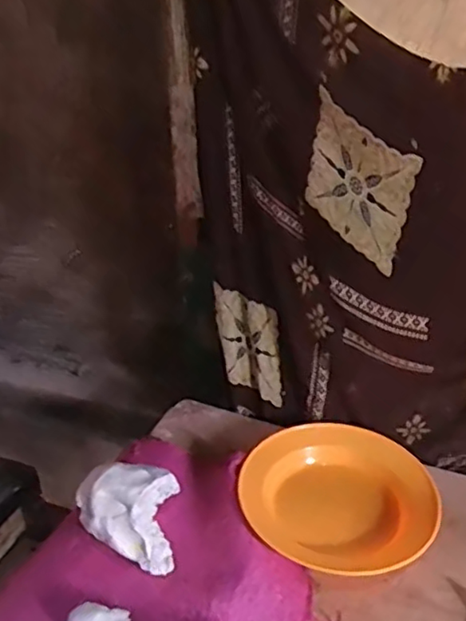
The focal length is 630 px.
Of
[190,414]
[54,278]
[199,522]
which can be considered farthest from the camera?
[54,278]

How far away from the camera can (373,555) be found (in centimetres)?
65.9

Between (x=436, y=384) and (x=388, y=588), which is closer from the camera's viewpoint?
(x=388, y=588)

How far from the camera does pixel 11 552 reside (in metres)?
0.918

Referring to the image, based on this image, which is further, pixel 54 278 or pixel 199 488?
pixel 54 278

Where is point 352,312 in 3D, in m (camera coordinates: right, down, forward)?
(0.140, 0.003, 0.741)

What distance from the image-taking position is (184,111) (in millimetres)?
755

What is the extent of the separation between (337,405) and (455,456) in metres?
0.159

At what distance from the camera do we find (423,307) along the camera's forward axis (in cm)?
70.7

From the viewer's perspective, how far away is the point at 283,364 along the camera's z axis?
2.677 ft

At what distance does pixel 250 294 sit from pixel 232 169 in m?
0.151

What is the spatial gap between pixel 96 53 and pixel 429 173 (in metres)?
0.516

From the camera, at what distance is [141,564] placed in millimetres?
637

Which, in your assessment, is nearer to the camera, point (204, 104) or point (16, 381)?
point (204, 104)

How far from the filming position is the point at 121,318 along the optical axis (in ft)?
3.579

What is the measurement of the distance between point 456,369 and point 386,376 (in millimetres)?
85

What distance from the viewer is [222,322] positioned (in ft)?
2.648

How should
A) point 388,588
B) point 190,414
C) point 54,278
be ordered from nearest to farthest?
point 388,588 < point 190,414 < point 54,278

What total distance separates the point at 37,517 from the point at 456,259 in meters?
0.705

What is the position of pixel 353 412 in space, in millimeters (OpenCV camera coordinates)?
(158, 133, 813)

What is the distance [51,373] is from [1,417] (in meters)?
0.141

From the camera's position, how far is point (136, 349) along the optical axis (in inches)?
42.87

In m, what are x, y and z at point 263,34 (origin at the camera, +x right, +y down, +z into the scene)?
(0.031, -0.267, 0.640)
